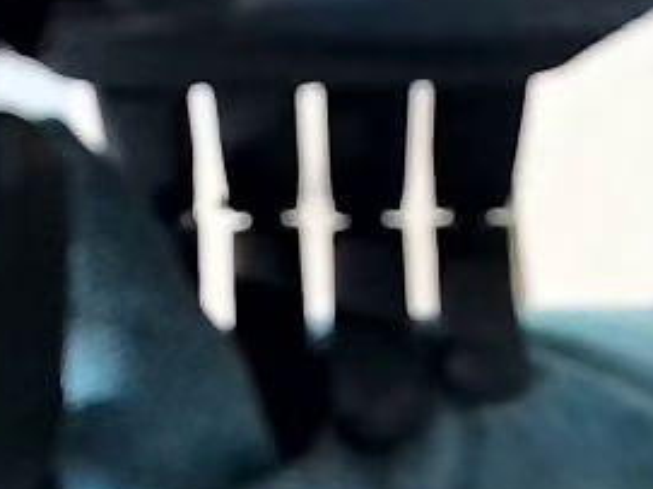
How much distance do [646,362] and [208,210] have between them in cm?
8.8

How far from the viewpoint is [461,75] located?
0.293 feet

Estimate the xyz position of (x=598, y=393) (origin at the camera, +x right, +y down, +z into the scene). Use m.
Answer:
(0.048, 0.026, 0.128)

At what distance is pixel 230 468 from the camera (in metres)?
0.10

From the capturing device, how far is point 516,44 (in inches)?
2.90

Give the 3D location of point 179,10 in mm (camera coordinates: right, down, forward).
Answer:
(-13, -21, 66)

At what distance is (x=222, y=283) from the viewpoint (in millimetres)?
128

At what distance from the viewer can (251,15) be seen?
0.06m

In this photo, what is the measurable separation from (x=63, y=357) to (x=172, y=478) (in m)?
0.02

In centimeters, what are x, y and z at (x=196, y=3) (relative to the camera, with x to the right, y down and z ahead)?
(-1.1, -2.1, 6.3)

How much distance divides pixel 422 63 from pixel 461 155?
0.05 m

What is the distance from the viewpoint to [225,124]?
11.7 centimetres

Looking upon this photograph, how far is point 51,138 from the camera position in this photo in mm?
77

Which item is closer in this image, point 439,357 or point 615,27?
point 615,27

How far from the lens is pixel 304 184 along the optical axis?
0.412ft

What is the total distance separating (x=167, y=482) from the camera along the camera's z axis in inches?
3.74

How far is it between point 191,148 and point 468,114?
0.155 ft

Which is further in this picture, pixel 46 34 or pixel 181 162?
pixel 181 162

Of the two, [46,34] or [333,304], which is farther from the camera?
[333,304]

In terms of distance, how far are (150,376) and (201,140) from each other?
0.150ft

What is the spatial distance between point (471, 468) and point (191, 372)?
46mm
